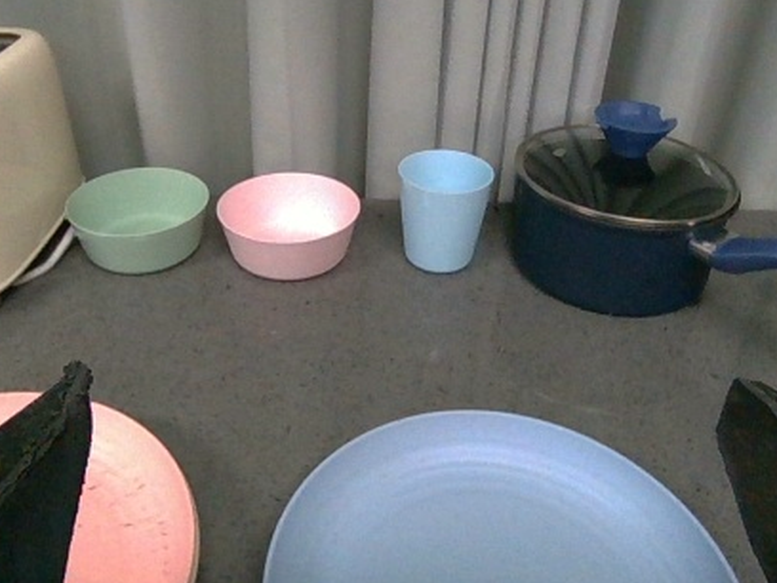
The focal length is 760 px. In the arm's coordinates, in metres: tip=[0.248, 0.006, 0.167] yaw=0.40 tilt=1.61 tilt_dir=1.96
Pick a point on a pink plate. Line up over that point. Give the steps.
Pink plate: at (132, 568)
Where the gripper would land: below the picture
Gap right in the picture ≈ -0.116 m
Gap up in the picture ≈ 0.175 m
Picture right, in the arm's axes = (cos(yaw), sin(yaw)) = (cos(0.40), sin(0.40)) = (0.921, 0.389)
Picture up, in the arm's axes = (-sin(yaw), cos(yaw)) = (-0.389, 0.921)
Move = gap right * picture right + gap up * picture up = -0.116 * (0.921, 0.389) + 0.175 * (-0.389, 0.921) = (-0.175, 0.116) m
Target = tip + move = (0.248, 0.006) + (-0.175, 0.116) = (0.073, 0.122) m
Length of the move = sqrt((-0.175)^2 + 0.116^2) = 0.210 m
Lined up to begin with (within 0.02 m)? 0.210 >= 0.02, so no
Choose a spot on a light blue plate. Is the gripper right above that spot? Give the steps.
Light blue plate: at (461, 543)
Where the gripper would land: below the picture
Gap right in the picture ≈ 0.052 m
Gap up in the picture ≈ 0.196 m
Picture right, in the arm's axes = (cos(yaw), sin(yaw)) = (cos(0.40), sin(0.40)) = (0.921, 0.389)
Picture up, in the arm's axes = (-sin(yaw), cos(yaw)) = (-0.389, 0.921)
Move = gap right * picture right + gap up * picture up = 0.052 * (0.921, 0.389) + 0.196 * (-0.389, 0.921) = (-0.028, 0.201) m
Target = tip + move = (0.248, 0.006) + (-0.028, 0.201) = (0.220, 0.207) m
Length of the move = sqrt((-0.028)^2 + 0.201^2) = 0.203 m
Lined up (within 0.02 m)? 0.203 >= 0.02, so no
